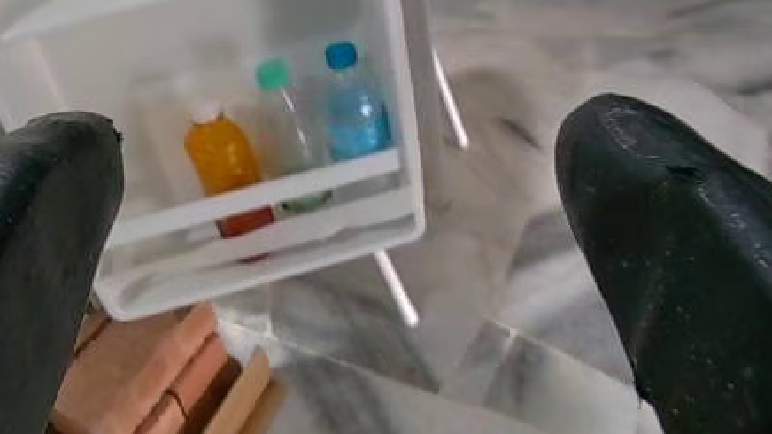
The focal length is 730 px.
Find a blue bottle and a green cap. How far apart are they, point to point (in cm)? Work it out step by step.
Blue bottle: at (355, 110), depth ≈ 69.1 cm
Green cap: at (271, 75), depth ≈ 67.0 cm
Difference across the image ≈ 8.5 cm
Depth difference = 69.1 - 67.0 = 2.1 cm
Distance = √(difference across the image² + depth difference²) = √(8.5² + 2.1²) = 8.8 cm
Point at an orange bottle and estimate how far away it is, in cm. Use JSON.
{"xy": [216, 146], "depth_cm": 70.4}
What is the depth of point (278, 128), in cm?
71.2
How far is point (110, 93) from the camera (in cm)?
70.1
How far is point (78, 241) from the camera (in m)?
0.08
